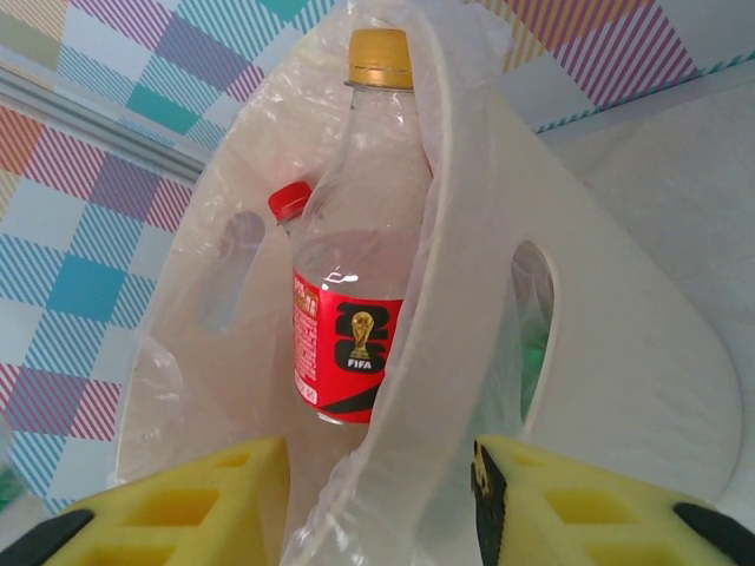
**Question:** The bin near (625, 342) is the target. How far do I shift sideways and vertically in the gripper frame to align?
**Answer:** right 3.6in, down 0.9in

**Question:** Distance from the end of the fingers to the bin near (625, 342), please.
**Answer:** 4.8in

